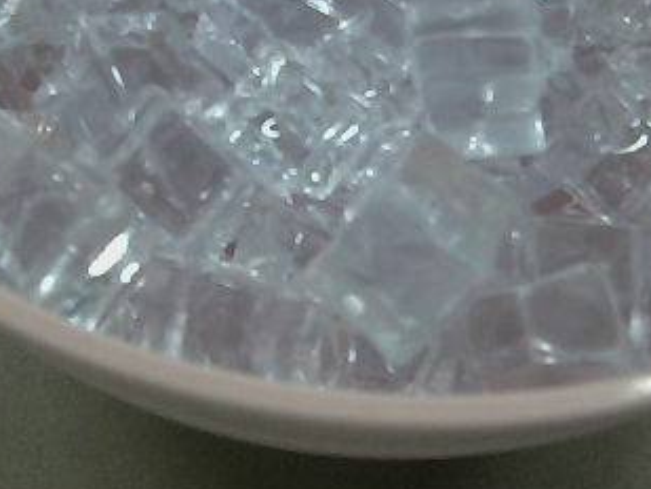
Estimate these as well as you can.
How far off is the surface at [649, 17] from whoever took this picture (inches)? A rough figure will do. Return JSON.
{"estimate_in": 7}
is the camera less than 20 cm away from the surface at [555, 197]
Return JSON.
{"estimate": true}
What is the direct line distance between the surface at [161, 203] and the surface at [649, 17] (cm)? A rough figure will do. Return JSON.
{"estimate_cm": 10}
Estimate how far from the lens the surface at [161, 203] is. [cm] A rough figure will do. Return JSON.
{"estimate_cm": 16}
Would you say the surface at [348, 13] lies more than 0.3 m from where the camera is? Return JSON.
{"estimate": false}
